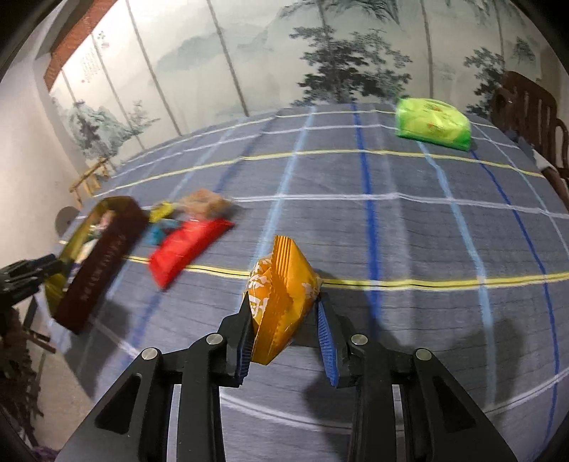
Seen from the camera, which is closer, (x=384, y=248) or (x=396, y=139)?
(x=384, y=248)

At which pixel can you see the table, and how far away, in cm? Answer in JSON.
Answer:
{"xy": [409, 227], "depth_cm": 18.8}

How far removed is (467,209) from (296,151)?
0.866ft

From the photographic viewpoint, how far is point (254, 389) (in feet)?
0.424

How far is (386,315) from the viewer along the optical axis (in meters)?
0.143

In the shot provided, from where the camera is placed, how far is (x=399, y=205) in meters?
0.209

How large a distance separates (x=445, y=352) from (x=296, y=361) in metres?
0.110

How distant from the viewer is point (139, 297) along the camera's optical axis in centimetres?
20.8

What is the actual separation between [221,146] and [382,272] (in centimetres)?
42.1

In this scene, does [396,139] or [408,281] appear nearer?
[408,281]

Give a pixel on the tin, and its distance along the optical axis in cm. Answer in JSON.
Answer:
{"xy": [103, 256], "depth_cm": 23.5}

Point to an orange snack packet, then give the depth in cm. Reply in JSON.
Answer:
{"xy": [283, 295], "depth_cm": 9.9}

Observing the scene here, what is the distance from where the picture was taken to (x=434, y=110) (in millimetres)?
255

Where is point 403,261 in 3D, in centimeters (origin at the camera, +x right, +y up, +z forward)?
(10.1, -1.7, 16.8)

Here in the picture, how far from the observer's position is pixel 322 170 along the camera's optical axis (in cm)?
28.0

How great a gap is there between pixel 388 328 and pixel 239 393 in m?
0.118

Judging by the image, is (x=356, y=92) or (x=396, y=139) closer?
(x=396, y=139)

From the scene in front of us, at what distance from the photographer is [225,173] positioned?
0.338 metres

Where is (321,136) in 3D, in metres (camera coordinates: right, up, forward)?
(0.064, 0.187, 0.355)

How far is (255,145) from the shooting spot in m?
0.389
